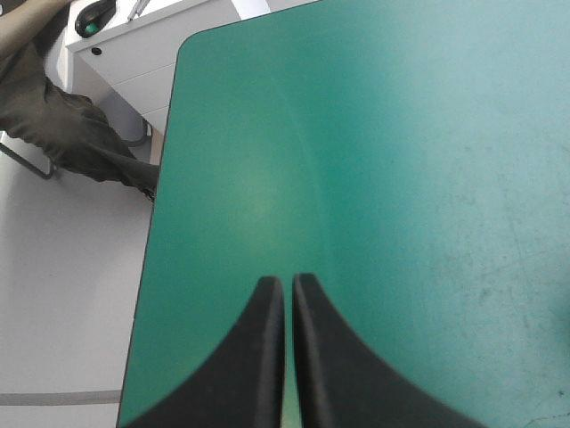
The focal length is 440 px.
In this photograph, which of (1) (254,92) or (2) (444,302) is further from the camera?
(1) (254,92)

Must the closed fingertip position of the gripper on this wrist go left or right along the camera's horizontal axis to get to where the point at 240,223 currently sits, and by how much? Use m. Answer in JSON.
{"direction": "left", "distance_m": 0.043}

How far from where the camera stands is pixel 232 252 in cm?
43.8

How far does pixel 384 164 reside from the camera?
42.6cm

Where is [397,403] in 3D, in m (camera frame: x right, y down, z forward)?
(0.016, 0.030, 0.063)

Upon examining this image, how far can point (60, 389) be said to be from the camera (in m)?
1.423

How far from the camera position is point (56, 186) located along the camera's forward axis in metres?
1.831

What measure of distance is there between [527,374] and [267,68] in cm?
40.0

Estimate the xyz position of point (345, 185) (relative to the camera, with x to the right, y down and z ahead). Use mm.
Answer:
(62, -6, 430)

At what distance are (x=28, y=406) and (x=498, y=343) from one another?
5.015 ft

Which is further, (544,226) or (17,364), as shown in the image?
(17,364)

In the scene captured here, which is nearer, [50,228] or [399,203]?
[399,203]

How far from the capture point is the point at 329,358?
7.7 centimetres

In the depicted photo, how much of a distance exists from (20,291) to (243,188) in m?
1.546

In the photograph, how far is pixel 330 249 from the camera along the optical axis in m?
0.407

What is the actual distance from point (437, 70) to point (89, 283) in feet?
4.806

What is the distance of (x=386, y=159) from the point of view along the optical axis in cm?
42.8

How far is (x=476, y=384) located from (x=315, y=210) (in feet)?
0.635

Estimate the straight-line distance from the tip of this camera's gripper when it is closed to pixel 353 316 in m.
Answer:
0.272

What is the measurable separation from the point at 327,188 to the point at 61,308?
1.447 metres

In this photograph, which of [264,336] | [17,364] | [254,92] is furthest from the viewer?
[17,364]

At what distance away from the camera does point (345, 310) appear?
0.379m

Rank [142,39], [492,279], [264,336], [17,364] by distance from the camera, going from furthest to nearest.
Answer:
1. [17,364]
2. [142,39]
3. [492,279]
4. [264,336]

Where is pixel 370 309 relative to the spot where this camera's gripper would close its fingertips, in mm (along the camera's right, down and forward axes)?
(74, 68, 253)

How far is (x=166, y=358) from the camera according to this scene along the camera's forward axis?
16.26 inches

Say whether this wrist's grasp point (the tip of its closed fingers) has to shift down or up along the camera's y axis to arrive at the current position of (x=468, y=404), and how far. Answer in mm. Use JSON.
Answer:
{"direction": "down", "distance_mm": 123}

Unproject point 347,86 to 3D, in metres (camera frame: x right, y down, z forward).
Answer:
(0.072, -0.115, 0.481)
